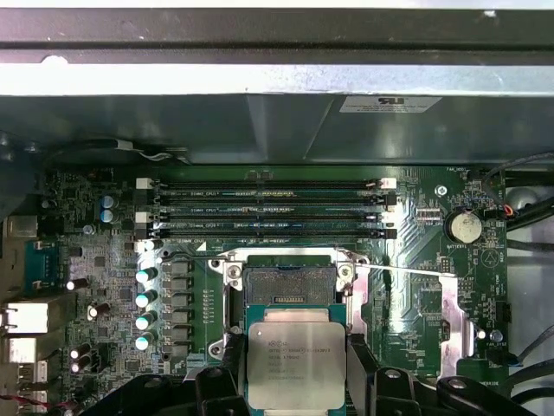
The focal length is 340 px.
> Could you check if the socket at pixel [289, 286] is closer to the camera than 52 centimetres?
Yes
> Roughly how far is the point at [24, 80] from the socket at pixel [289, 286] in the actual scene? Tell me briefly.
Around 17.5 centimetres.
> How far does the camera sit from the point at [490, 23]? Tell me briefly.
It's about 7.2 centimetres away.
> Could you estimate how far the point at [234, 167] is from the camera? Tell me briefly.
Roughly 22.3 centimetres from the viewpoint.
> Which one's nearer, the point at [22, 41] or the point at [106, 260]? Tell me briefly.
Closer: the point at [22, 41]
